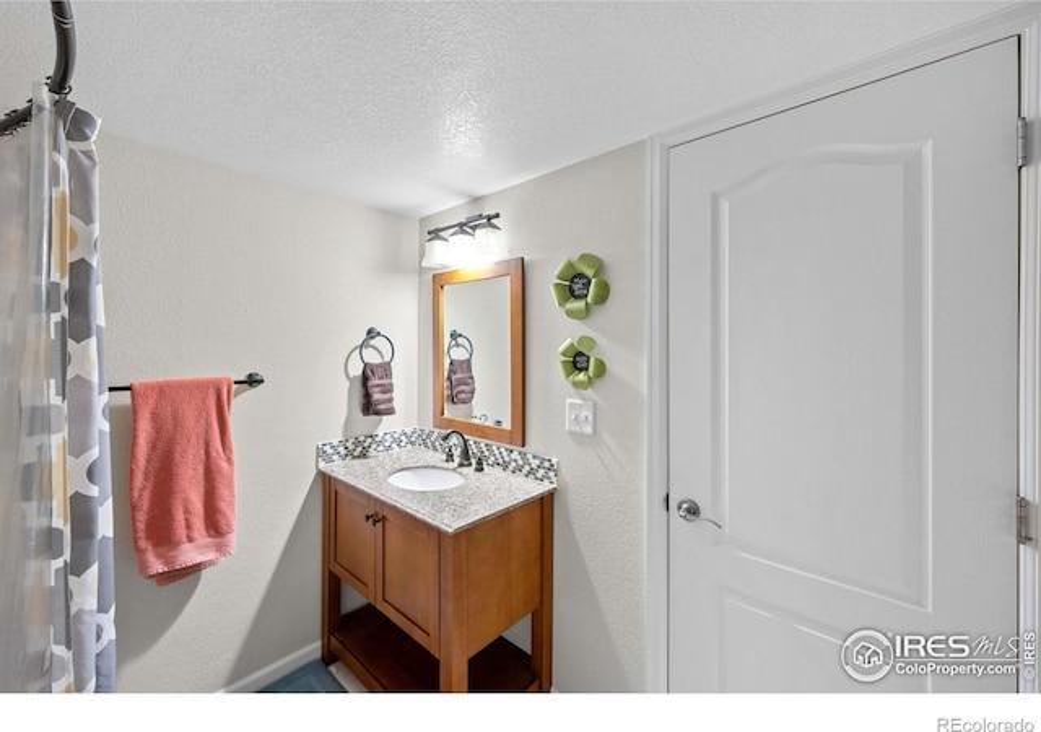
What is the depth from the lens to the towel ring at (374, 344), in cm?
199.9
